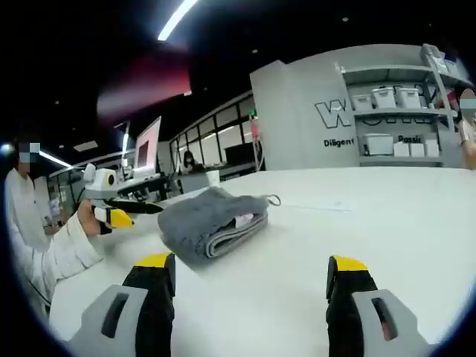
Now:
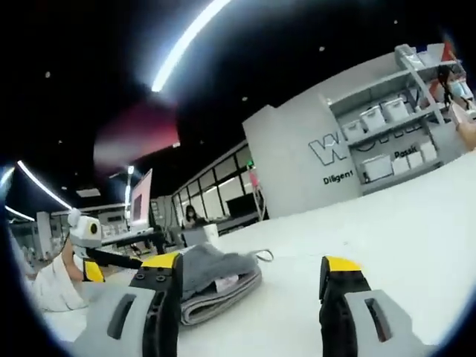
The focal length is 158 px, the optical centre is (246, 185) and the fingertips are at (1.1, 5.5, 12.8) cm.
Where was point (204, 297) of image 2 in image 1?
[227, 232]
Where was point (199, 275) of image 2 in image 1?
[222, 212]
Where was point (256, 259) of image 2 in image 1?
[267, 202]
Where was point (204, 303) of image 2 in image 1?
[226, 237]
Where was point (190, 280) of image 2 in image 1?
[214, 216]
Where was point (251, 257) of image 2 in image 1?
[263, 200]
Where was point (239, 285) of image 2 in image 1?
[253, 223]
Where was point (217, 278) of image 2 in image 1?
[237, 215]
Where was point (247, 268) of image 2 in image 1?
[259, 208]
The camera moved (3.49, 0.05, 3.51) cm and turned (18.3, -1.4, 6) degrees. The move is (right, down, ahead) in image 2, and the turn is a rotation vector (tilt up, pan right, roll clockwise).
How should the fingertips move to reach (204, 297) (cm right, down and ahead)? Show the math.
Match in image 1: (227, 232)
Lens distortion: too large to triangulate
Estimated depth ≈ 13.8 cm
Right of the camera ≈ -4.6 cm
Down from the camera ≈ 12.4 cm
From the fingertips = (right, down, depth) − fingertips = (-4.6, 12.4, 13.8) − (1.1, 5.5, 12.8) = (-5.7, 6.9, 1.0) cm
Would the fingertips close on that exact spot? no
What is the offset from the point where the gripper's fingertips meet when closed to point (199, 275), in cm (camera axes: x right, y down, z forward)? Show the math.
Match in image 1: (222, 212)
Lens distortion: too large to triangulate
Estimated depth ≈ 15.9 cm
Right of the camera ≈ -5.6 cm
Down from the camera ≈ 10.6 cm
From the fingertips = (right, down, depth) − fingertips = (-5.6, 10.6, 15.9) − (1.1, 5.5, 12.8) = (-6.7, 5.1, 3.1) cm
Would the fingertips close on that exact spot? no
